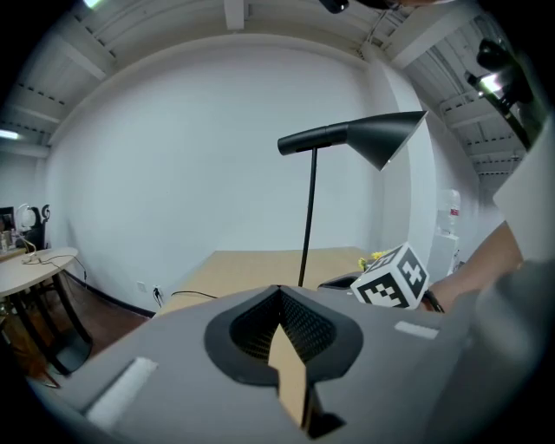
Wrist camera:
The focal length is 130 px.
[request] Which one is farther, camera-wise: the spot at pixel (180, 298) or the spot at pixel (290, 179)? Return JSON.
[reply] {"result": "spot at pixel (290, 179)"}
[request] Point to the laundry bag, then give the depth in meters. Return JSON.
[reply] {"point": null, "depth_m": null}
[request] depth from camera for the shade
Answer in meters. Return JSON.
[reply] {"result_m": 0.16}
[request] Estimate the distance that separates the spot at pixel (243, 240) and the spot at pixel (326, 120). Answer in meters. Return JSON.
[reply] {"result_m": 1.02}
